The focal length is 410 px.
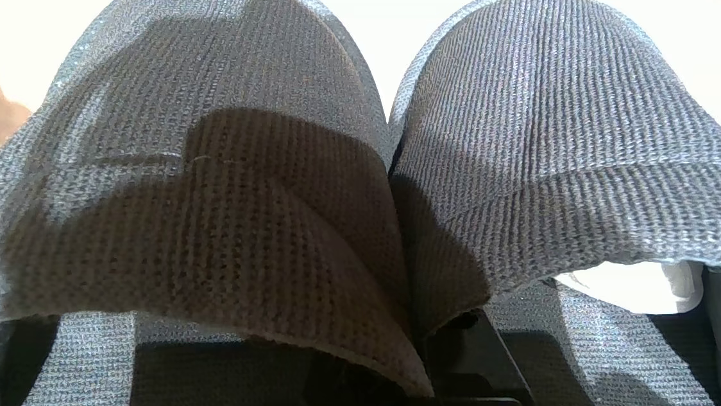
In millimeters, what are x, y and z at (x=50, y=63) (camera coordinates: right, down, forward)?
(-327, -146, 431)

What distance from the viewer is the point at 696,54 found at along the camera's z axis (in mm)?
448

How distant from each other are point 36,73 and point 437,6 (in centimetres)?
42.8

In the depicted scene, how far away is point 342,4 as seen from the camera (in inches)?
16.68

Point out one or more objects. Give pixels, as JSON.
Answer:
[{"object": "slippers", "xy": [355, 175]}]

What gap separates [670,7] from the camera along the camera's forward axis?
0.44 meters

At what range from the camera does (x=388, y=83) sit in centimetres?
44.6

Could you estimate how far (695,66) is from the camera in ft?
1.48

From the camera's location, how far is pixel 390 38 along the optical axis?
436 millimetres

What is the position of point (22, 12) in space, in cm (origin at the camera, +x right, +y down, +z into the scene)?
(-34.4, -19.4, 41.8)

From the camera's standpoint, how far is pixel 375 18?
0.43m

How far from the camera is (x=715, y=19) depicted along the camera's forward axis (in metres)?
0.44
